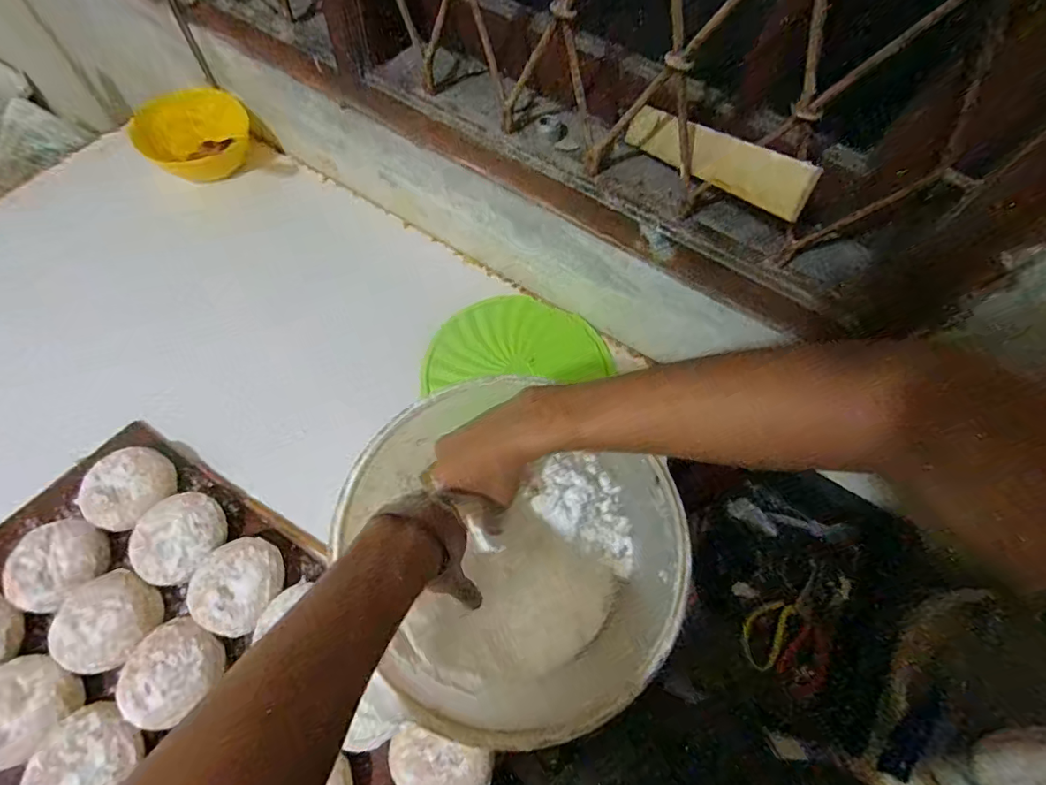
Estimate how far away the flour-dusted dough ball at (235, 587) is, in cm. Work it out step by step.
Opposite edges: (268, 541), (205, 629)
Real span ≈ 11.1 cm
Span in the image = √((268 - 205)² + (629 - 541)²) = 108 px
Focal length ≈ 510 px
Distance = focal length · real span / span in the image = 510 · 11.1 / 108 = 52.4 cm
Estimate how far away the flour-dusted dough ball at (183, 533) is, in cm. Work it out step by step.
Opposite edges: (213, 497), (139, 575)
Real span ≈ 11.2 cm
Span in the image = √((213 - 139)² + (575 - 497)²) = 108 px
Distance = focal length · real span / span in the image = 510 · 11.2 / 108 = 52.9 cm
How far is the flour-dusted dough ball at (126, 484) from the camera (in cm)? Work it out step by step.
Opposite edges: (85, 519), (163, 454)
Real span ≈ 11.2 cm
Span in the image = √((163 - 85)² + (519 - 454)²) = 102 px
Distance = focal length · real span / span in the image = 510 · 11.2 / 102 = 56.0 cm
